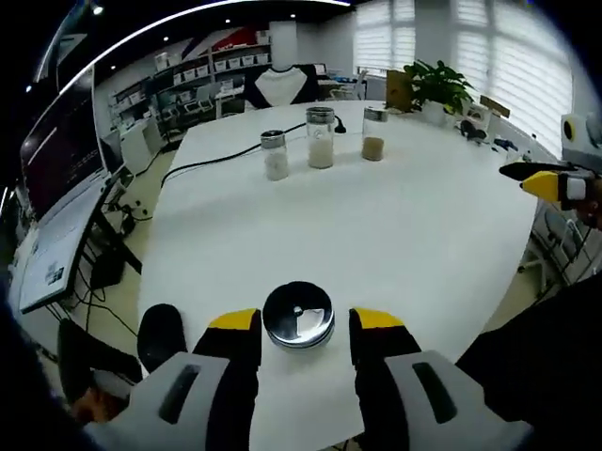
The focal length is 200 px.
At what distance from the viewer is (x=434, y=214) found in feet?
0.970

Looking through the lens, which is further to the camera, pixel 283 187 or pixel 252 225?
pixel 283 187

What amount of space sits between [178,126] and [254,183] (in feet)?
14.563

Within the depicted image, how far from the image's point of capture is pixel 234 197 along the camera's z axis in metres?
0.343

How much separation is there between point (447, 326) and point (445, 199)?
26.1cm

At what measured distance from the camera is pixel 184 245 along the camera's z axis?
0.857 feet

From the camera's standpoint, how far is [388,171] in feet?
1.307

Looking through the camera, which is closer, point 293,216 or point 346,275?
point 346,275

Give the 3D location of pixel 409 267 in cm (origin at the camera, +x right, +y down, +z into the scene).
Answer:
(13.1, 5.6, 22.6)

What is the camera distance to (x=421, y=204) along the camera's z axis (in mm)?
317

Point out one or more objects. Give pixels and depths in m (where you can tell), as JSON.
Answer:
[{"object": "white counter", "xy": [395, 225], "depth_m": 0.280}, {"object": "seasoning bottle", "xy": [298, 315], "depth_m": 0.104}, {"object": "cable", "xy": [203, 163]}]

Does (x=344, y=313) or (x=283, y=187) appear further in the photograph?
(x=283, y=187)

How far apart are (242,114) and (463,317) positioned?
3.683ft

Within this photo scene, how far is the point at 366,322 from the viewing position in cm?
8.0

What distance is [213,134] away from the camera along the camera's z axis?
2.140 feet

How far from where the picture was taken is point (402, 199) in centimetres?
32.7

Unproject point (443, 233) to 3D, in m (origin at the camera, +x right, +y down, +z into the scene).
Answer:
(0.218, 0.016, 0.264)

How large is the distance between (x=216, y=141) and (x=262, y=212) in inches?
17.86
